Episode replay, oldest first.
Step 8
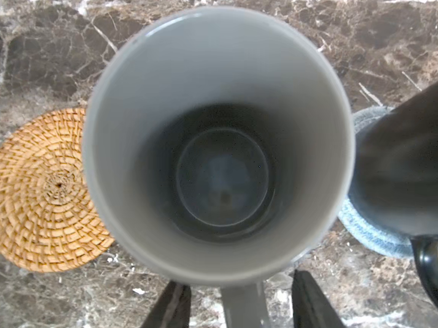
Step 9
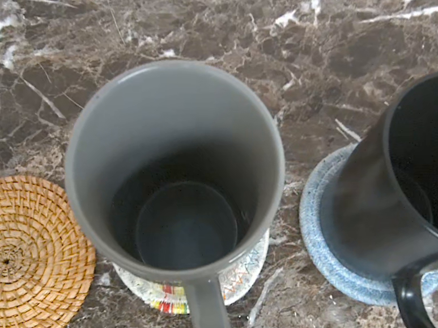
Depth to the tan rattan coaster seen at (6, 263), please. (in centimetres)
The picture puts the tan rattan coaster seen at (6, 263) at a depth of 24.0 cm.
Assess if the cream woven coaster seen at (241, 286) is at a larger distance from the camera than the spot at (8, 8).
no
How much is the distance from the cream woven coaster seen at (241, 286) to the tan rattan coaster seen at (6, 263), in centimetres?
Going straight from the cream woven coaster seen at (241, 286) to the tan rattan coaster seen at (6, 263) covers 15.1 cm.
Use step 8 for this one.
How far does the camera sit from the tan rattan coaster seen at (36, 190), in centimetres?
The distance between the lens and the tan rattan coaster seen at (36, 190) is 19.3 cm.
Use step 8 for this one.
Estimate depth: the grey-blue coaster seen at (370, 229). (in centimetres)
The grey-blue coaster seen at (370, 229) is at a depth of 18.0 cm.
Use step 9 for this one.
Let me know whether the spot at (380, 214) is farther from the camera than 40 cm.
no
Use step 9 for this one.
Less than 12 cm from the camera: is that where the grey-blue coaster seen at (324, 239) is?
no
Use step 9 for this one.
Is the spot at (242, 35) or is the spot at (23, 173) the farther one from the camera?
Between the spot at (242, 35) and the spot at (23, 173), the more distant from the lens is the spot at (242, 35).
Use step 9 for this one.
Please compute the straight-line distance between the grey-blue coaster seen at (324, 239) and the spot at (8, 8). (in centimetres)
The segment joining the grey-blue coaster seen at (324, 239) and the spot at (8, 8) has a length of 28.7 cm.
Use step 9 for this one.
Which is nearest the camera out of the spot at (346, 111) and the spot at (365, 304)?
Of the spot at (346, 111) and the spot at (365, 304), the shallower in depth is the spot at (365, 304).
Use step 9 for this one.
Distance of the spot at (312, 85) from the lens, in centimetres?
The spot at (312, 85) is at a depth of 30.2 cm.
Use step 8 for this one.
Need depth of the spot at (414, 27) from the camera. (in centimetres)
The scene depth at the spot at (414, 27) is 21.1 cm.
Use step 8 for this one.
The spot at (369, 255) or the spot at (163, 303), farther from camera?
Between the spot at (163, 303) and the spot at (369, 255), the one that lies farther from the camera is the spot at (369, 255).
